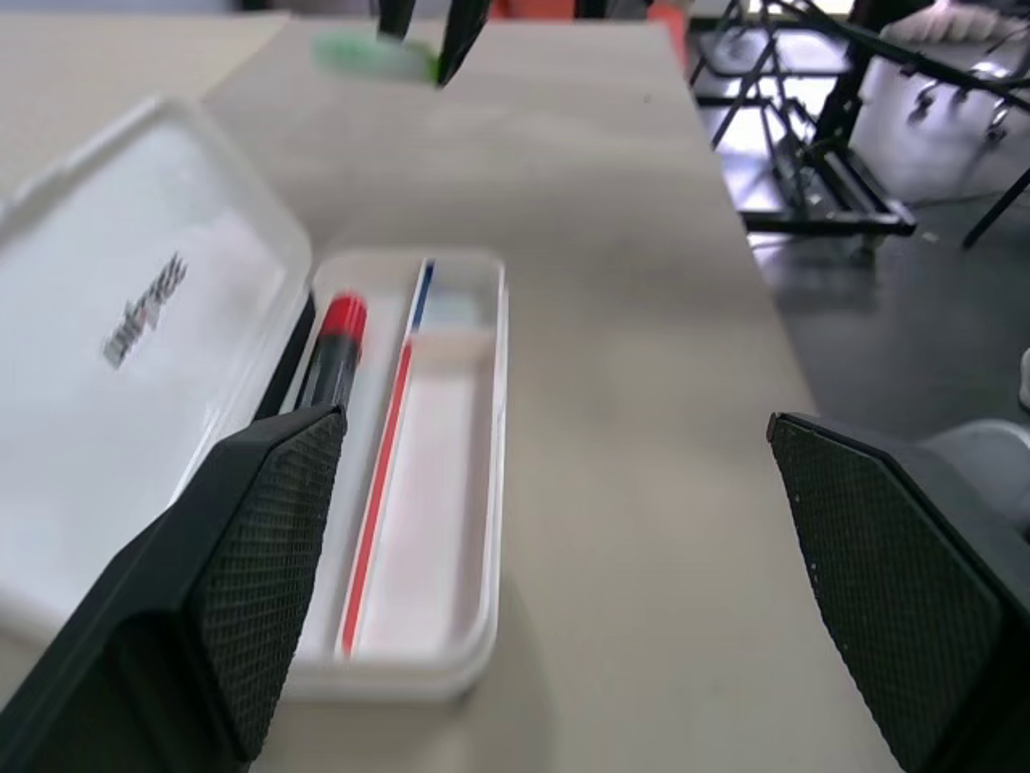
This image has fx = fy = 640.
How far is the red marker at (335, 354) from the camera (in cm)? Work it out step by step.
Real size ~ 1.8 cm
Edge pixels: (314, 348), (358, 361)
Size in the image = sqrt((358 - 314)**2 + (361 - 348)**2) = 46 px
Distance from the camera = focal length * real size / size in the image = 640 * 1.8 / 46 = 25.0 cm
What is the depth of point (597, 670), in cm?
17.2
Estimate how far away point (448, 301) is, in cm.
29.8
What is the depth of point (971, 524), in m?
0.064
